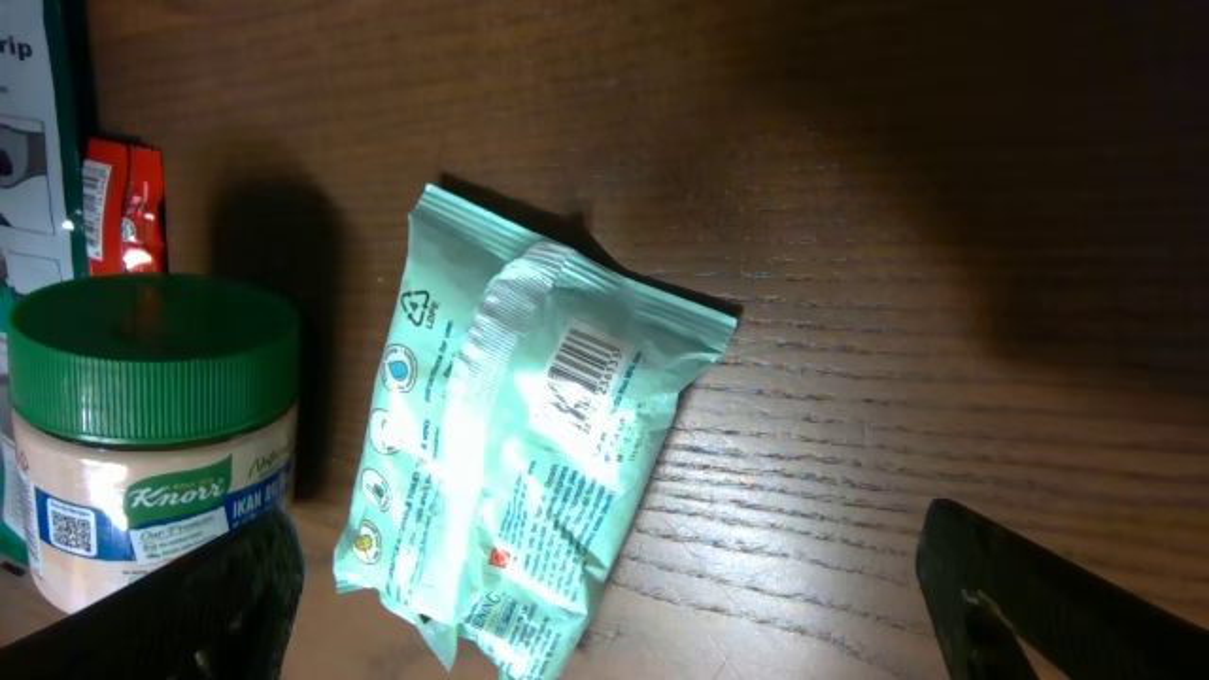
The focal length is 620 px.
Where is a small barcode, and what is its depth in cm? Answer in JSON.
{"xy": [586, 365], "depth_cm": 14.0}
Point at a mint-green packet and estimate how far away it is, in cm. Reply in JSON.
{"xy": [543, 357], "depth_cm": 14.3}
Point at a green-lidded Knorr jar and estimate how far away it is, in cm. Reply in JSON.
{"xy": [153, 357], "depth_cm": 14.6}
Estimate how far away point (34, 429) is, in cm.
14.8
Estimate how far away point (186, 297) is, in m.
0.179
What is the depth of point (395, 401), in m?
0.159
